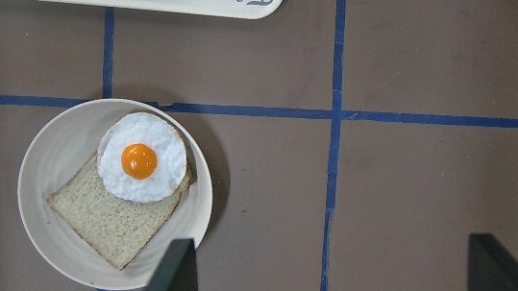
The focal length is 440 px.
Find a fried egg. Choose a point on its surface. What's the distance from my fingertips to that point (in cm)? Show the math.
Where the fingertips would meet: at (329, 248), depth ≈ 16.0 cm
Fried egg: at (141, 151), depth ≈ 44.5 cm
Ahead = object depth − fingertip depth = 44.5 − 16.0 = 28.5 cm
Right of the fingertips ≈ -16.9 cm
Down from the fingertips ≈ 1.0 cm
Distance = √(ahead² + right² + down²) = √(28.5² + (-16.9)² + 1.0²) = 33.1 cm
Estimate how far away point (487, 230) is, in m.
0.481
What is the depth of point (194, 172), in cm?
46.6
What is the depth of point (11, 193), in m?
0.479
